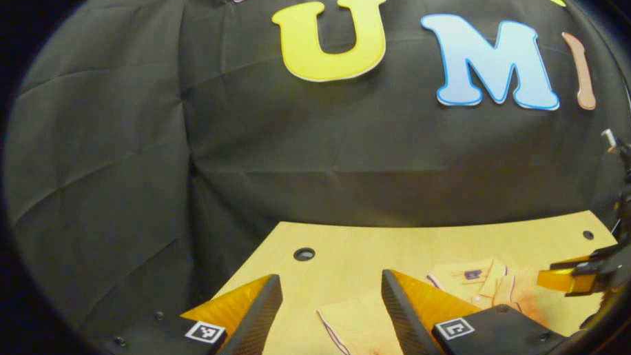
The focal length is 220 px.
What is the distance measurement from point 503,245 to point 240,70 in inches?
43.39

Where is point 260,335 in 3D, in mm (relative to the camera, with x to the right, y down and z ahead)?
(-33, 99, 89)

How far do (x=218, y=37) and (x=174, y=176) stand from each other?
2.404ft

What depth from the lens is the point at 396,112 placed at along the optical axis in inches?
22.51

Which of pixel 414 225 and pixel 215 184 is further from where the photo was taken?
pixel 215 184

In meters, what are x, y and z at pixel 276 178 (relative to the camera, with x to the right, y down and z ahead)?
(-0.135, 0.003, 0.751)

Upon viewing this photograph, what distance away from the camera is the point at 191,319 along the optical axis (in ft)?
0.25

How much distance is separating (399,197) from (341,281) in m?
0.33

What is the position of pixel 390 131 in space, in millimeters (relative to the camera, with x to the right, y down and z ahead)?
(214, -150, 588)

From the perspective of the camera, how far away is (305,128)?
0.68m

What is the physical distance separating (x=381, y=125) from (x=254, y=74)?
1.655ft

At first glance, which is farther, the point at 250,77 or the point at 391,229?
the point at 250,77

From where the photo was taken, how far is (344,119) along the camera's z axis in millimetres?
628

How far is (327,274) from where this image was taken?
0.49m

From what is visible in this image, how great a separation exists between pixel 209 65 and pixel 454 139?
0.99 meters

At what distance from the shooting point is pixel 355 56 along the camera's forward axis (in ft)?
1.89

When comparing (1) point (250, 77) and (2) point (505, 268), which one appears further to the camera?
(1) point (250, 77)

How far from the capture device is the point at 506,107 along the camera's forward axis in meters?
0.42

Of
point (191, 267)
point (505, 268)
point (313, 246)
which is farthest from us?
point (191, 267)

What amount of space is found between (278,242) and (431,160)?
0.53 meters

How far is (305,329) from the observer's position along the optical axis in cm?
32.9

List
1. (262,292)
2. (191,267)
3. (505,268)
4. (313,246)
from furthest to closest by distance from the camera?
(191,267) → (313,246) → (505,268) → (262,292)

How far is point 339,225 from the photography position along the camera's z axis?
0.72 meters
